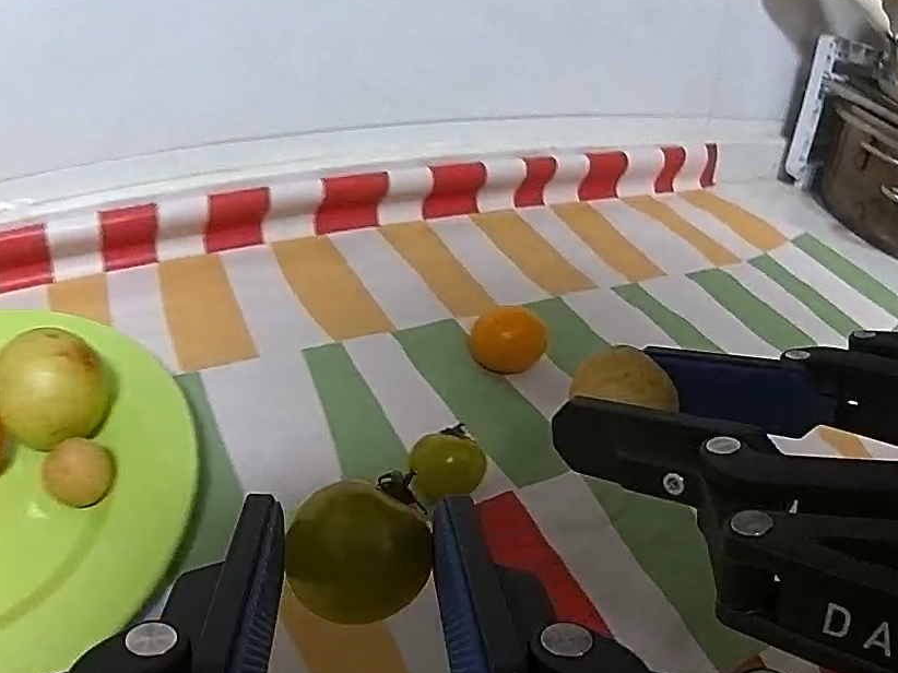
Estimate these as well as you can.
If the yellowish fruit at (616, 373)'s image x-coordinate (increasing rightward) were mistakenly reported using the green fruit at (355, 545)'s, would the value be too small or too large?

too small

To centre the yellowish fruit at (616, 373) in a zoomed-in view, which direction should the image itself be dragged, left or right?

left

